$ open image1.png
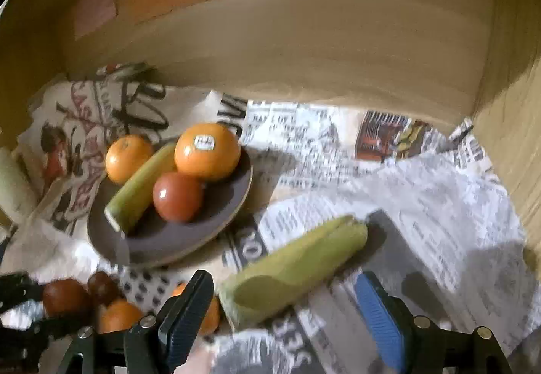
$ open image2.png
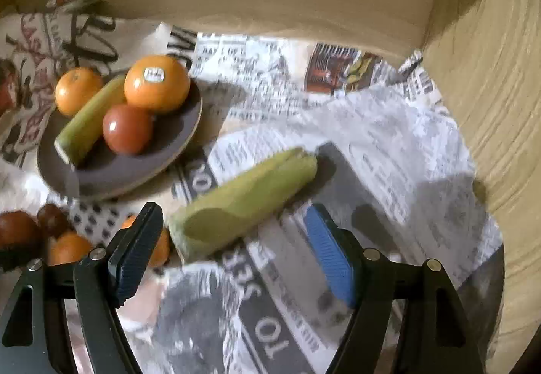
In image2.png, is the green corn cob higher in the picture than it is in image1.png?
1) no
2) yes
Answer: 2) yes
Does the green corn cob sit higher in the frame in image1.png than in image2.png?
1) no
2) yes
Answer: 1) no
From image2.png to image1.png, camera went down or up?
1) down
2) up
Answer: 2) up
